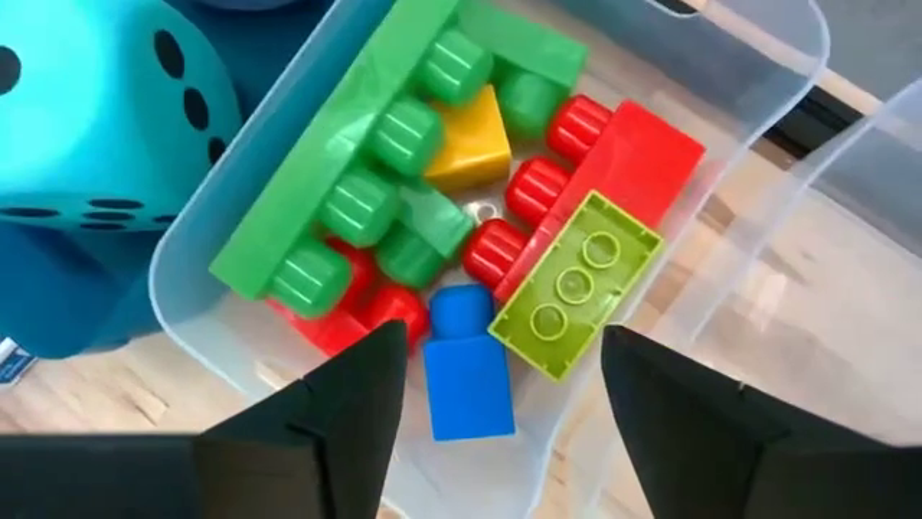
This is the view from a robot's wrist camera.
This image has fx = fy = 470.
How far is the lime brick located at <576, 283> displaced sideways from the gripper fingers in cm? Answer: 3.1 centimeters right.
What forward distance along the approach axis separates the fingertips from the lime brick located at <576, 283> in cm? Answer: About 6.2 centimeters.
